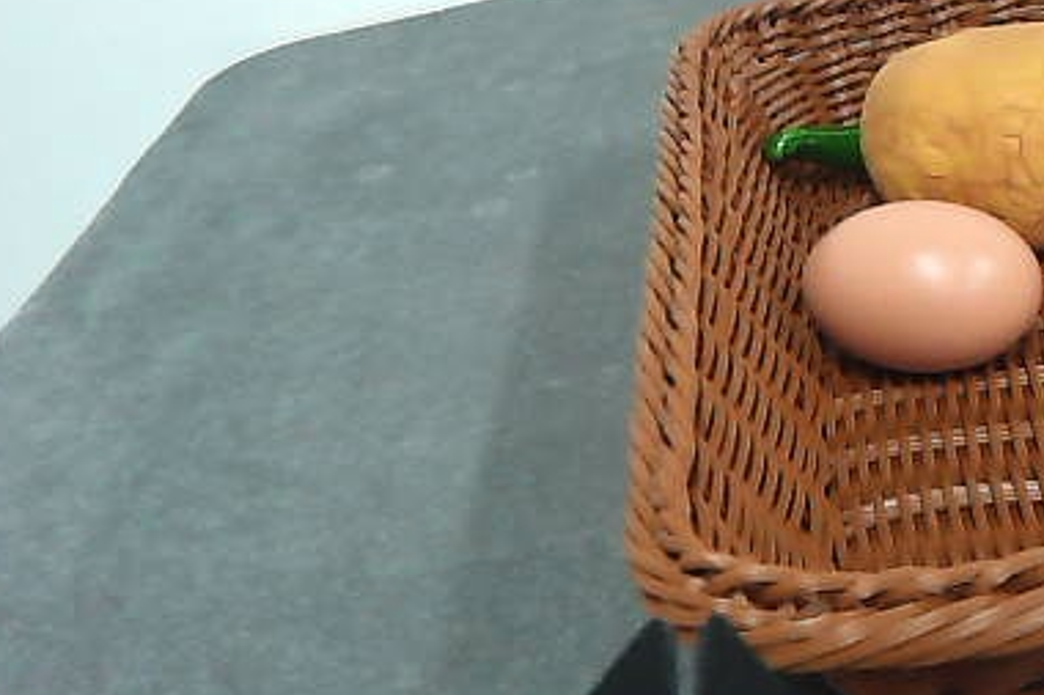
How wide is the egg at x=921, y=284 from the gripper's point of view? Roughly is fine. approx. 59 mm
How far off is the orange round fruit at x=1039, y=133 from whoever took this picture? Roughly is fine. approx. 321 mm
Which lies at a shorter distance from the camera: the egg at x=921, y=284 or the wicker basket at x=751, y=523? the wicker basket
